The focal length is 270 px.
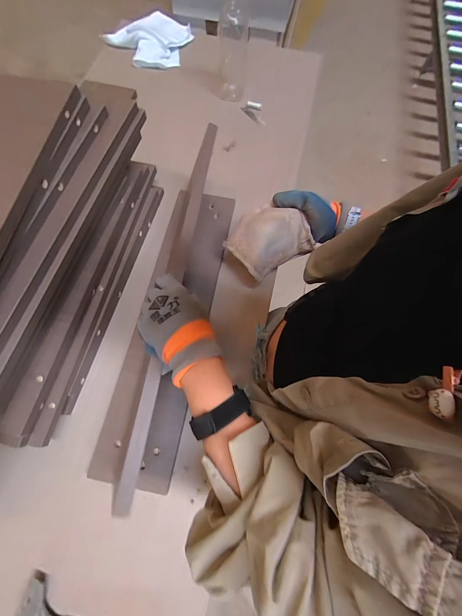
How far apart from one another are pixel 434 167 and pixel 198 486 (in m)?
2.369

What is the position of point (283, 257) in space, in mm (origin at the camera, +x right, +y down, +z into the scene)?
(100, -97, 514)

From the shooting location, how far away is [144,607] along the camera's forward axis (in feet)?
1.295

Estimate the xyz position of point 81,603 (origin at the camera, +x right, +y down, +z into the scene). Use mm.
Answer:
(-219, 433, 391)

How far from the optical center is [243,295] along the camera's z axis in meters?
0.564

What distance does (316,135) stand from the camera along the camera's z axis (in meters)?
1.725

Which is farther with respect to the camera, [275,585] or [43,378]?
[43,378]

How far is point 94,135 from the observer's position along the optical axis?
1.457ft

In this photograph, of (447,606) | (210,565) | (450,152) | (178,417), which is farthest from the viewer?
(450,152)

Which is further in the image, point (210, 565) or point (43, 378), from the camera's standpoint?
point (43, 378)

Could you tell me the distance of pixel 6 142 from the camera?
41.3 cm

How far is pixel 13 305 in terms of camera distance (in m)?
0.367

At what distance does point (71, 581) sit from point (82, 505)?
3.69 inches

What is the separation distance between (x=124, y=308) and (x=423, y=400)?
0.657m

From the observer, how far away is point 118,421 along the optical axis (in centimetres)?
46.6

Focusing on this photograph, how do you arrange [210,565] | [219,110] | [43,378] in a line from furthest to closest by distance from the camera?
[219,110]
[43,378]
[210,565]

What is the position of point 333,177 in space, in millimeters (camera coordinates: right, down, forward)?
(735, -942, 1920)

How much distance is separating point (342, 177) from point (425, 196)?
1.910 m

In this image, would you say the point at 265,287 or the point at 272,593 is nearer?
the point at 272,593

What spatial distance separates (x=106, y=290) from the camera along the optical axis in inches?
20.12

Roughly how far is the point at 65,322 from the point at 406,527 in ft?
1.530

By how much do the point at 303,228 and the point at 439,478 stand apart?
41.2 centimetres

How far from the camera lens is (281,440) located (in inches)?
9.92
